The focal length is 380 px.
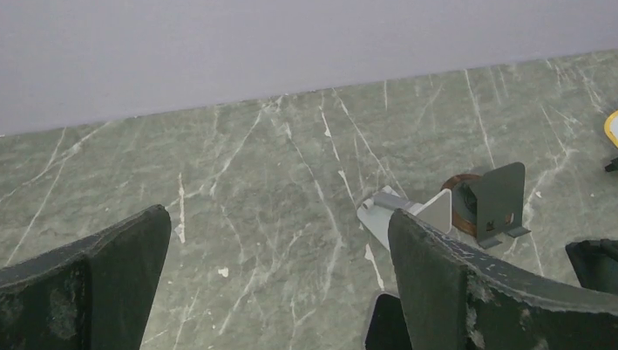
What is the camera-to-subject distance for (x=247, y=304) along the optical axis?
0.43 metres

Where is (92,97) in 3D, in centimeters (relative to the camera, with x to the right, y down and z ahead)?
(-31.4, -11.3, 52.8)

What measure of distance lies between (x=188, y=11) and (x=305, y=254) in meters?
0.33

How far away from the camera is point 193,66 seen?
52.9 centimetres

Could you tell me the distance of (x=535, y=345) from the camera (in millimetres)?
62

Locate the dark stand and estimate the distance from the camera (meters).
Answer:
(495, 202), 0.463 meters

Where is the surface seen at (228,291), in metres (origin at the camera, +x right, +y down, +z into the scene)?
(-0.094, 0.136, 0.436)

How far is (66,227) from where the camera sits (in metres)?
0.46

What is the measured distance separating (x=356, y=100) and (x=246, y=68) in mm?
184

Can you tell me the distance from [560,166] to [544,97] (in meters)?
0.14

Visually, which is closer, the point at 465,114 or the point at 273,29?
the point at 273,29

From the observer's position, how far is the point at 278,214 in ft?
1.62

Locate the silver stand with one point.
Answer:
[412, 210]

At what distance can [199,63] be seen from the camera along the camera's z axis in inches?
20.72

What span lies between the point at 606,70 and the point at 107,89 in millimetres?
839

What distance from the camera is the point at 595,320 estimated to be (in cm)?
5.0

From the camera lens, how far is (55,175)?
1.649 feet

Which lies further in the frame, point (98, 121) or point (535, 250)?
point (98, 121)

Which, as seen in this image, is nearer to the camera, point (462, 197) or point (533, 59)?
point (462, 197)
